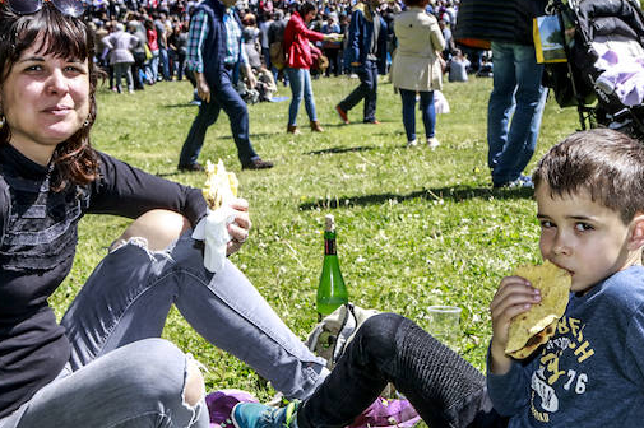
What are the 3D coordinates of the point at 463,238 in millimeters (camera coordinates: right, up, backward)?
(1006, -177, -6878)

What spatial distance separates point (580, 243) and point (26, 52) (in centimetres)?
187

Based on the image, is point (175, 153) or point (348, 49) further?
point (348, 49)

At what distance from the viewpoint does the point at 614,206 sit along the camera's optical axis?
8.97 ft

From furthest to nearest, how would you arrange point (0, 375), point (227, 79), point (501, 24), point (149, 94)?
point (149, 94) → point (227, 79) → point (501, 24) → point (0, 375)

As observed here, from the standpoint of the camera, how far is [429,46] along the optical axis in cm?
1255

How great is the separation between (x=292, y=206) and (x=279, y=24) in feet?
55.1

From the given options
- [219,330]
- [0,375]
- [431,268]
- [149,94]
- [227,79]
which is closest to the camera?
[0,375]

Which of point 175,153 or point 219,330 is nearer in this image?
point 219,330

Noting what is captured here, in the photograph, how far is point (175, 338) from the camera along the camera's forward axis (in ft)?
17.7

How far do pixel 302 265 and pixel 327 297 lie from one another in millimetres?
1567

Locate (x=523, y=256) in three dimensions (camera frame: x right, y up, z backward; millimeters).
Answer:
(1314, -278, -6289)

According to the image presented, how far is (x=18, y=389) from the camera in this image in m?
3.23

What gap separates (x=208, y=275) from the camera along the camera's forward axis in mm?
3811

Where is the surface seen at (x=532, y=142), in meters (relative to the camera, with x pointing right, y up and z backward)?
(1.81, 0.62, -8.33)

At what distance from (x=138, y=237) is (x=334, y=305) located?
1489 mm

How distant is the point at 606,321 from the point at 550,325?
6.4 inches

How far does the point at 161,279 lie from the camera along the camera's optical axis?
149 inches

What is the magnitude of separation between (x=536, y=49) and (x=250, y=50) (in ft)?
56.1

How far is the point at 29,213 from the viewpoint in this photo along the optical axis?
129 inches

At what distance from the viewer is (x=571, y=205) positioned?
2.75 m

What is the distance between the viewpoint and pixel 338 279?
16.2ft

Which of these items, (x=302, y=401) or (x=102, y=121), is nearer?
(x=302, y=401)
